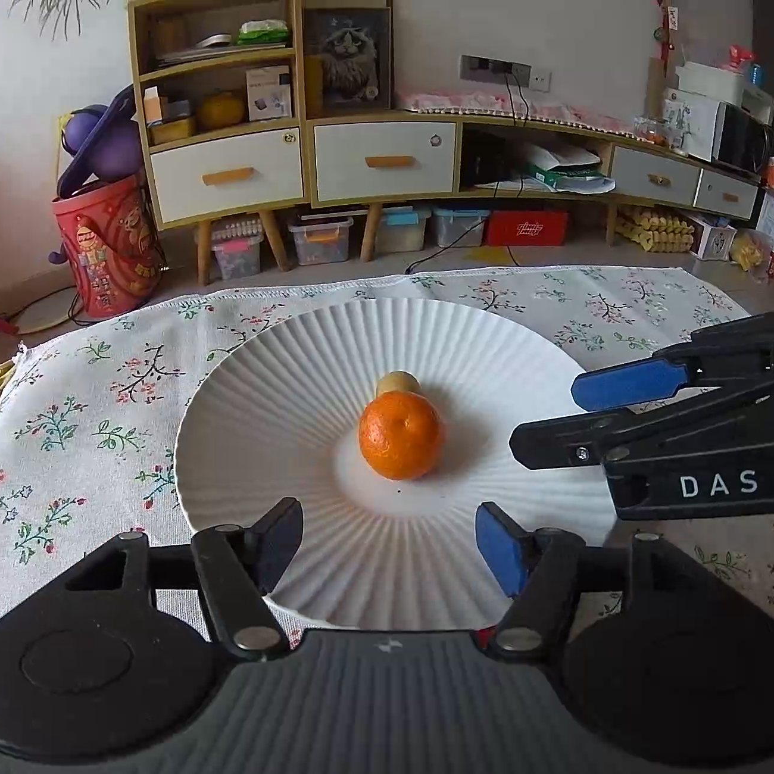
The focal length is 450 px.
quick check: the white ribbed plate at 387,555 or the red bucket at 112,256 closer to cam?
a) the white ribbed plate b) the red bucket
a
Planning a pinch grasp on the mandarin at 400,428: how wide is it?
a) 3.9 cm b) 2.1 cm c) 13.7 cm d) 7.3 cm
a
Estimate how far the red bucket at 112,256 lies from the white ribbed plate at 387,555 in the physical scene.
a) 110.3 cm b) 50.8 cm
a
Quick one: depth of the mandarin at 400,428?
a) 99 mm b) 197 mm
b
